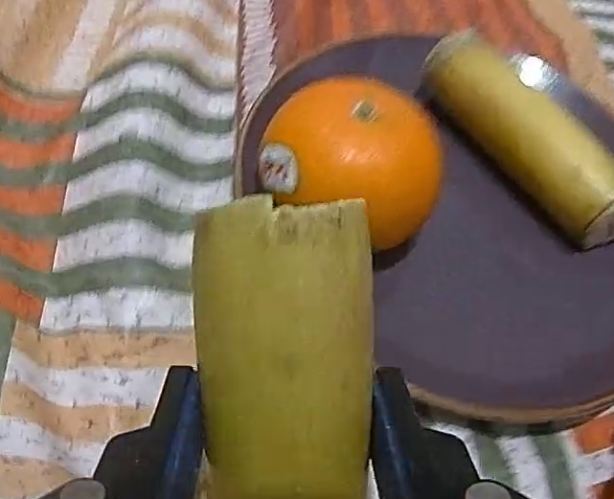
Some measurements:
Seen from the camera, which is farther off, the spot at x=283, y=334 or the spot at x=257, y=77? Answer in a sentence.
I'd go with the spot at x=257, y=77.
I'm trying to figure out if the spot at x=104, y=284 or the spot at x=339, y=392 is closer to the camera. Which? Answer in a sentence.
The spot at x=339, y=392 sits closer.
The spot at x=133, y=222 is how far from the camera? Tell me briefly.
7.7 inches or so.
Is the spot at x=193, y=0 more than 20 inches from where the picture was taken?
No
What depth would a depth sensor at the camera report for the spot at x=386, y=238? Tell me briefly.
7.6 inches, roughly.
